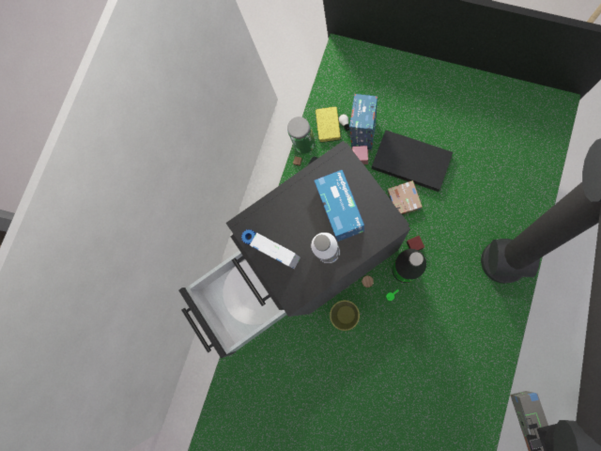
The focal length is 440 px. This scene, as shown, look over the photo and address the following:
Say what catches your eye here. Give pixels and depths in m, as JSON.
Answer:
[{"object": "sponge", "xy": [328, 124], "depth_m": 1.358}, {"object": "box", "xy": [340, 205], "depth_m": 0.884}, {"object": "jar", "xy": [300, 134], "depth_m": 1.254}]

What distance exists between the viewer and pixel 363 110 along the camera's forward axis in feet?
3.953

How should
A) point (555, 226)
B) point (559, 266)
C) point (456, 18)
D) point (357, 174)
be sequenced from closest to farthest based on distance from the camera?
1. point (555, 226)
2. point (357, 174)
3. point (456, 18)
4. point (559, 266)

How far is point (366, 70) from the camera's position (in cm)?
140.2

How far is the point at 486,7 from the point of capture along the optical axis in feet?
3.563

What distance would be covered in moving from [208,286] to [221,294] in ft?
0.135

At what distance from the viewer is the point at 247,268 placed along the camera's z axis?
119.1 centimetres

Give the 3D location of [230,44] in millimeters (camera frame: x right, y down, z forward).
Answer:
(-238, -620, 1544)

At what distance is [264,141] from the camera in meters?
2.153

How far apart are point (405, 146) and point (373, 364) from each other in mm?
644

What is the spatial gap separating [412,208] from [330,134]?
13.28 inches

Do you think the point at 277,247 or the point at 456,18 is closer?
the point at 277,247

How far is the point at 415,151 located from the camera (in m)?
1.302

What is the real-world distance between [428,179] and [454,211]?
0.124m

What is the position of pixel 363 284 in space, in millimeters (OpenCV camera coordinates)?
(183, 169, 1261)

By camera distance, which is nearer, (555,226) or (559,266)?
(555,226)

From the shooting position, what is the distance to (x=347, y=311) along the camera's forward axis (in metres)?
1.272

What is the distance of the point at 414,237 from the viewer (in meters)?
1.248
